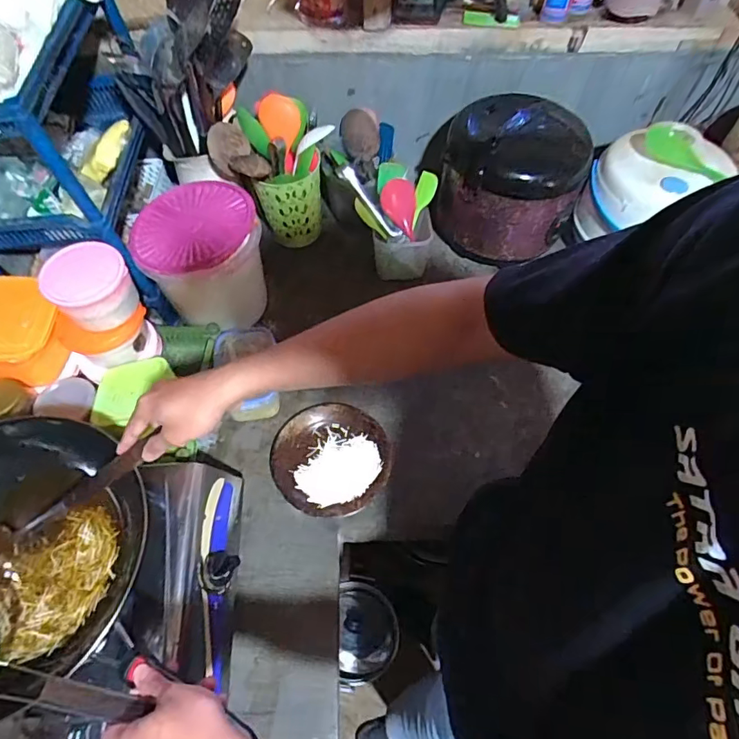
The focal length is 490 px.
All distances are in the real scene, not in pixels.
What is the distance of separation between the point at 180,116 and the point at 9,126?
11.43 inches

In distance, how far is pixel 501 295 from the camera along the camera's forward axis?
0.385m

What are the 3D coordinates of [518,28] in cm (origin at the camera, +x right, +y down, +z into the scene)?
(28.3, -64.8, 93.1)

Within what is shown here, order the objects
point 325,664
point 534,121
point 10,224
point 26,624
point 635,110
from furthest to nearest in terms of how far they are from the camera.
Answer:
point 635,110 > point 534,121 > point 10,224 > point 325,664 > point 26,624

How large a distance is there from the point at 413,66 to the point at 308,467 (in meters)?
0.784

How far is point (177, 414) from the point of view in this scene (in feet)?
1.514

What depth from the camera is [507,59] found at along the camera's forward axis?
952 mm

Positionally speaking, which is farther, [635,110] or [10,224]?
[635,110]

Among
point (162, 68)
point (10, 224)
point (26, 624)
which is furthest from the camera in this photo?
point (162, 68)

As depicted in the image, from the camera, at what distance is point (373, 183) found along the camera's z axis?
37.18 inches

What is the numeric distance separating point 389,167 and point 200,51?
36.0 centimetres

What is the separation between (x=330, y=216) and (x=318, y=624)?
833 mm

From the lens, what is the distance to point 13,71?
23.71 inches

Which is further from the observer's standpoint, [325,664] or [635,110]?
[635,110]

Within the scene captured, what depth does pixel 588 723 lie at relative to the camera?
11.57 inches

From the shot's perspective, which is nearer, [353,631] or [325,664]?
[325,664]

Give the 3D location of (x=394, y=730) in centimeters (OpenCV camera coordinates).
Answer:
(3.9, 57.5, 78.2)

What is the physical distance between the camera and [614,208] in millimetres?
889

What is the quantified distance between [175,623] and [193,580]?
50mm

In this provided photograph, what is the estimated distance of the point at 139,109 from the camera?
827 millimetres

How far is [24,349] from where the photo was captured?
73.0cm

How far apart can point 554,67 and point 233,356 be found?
840 mm

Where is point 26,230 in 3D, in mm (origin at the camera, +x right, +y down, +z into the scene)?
(-520, -211, 744)
